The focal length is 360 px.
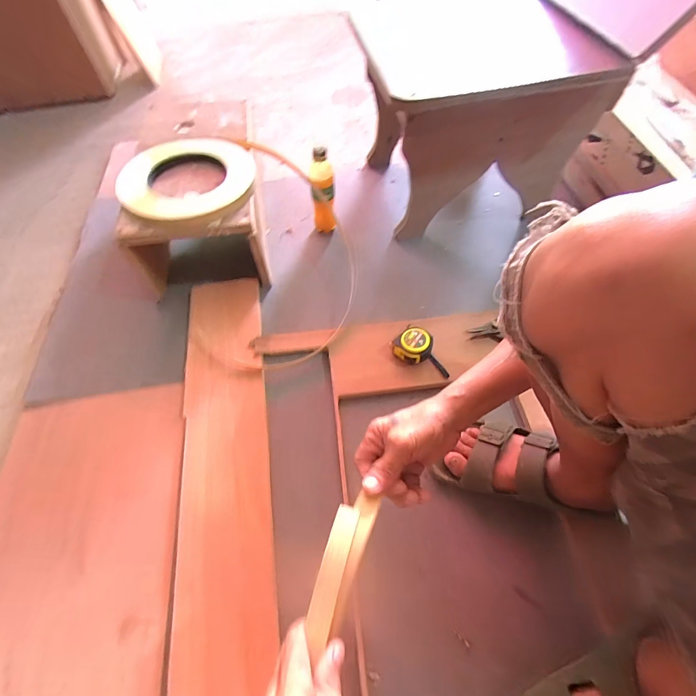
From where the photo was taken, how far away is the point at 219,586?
0.493 m

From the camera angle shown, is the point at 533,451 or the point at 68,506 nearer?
the point at 533,451

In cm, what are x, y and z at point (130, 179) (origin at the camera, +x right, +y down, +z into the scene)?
(-42.0, -32.5, 68.5)

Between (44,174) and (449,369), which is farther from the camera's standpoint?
(44,174)

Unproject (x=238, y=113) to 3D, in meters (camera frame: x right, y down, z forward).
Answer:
(-0.279, -0.597, 0.906)

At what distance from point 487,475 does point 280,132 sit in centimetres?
111.7

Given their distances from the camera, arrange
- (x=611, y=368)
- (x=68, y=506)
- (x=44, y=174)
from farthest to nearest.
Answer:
(x=44, y=174) → (x=68, y=506) → (x=611, y=368)

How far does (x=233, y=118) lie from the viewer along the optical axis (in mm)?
916

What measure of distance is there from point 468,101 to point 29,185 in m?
1.290

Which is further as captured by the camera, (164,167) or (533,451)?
(164,167)

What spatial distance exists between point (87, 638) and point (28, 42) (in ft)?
6.034

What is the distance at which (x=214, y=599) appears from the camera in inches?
19.06

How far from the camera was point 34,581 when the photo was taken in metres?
0.514

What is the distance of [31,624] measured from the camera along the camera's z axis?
49.1cm

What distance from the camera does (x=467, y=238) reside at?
843 mm

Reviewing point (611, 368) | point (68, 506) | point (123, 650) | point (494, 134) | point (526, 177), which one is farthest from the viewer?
point (526, 177)

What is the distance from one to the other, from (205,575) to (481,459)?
0.428 metres

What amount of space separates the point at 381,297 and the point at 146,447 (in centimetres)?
51.0

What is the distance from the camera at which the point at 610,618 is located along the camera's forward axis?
0.431 meters

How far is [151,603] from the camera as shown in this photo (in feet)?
1.627

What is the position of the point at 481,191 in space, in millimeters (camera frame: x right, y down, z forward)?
(341, -399, 906)

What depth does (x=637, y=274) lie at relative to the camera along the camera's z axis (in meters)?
0.168

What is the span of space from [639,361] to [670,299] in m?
0.038
